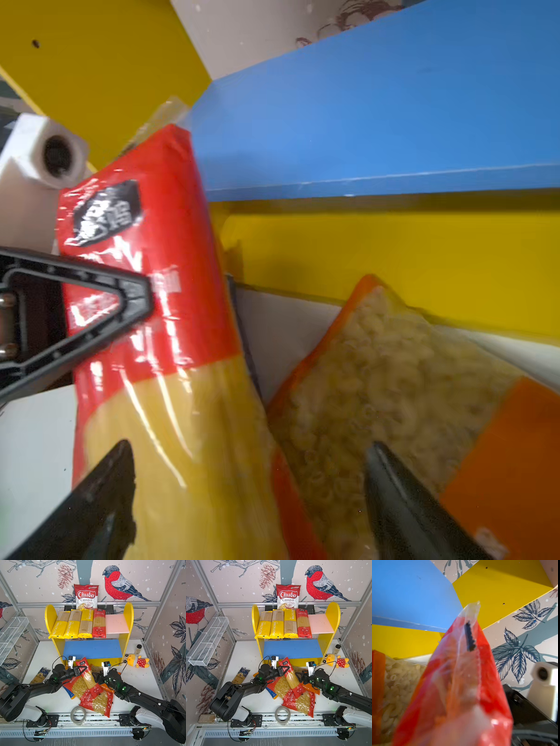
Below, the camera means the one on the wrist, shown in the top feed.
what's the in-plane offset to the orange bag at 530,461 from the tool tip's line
Right: 5.5in, down: 2.4in.
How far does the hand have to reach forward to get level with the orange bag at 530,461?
1.5in.
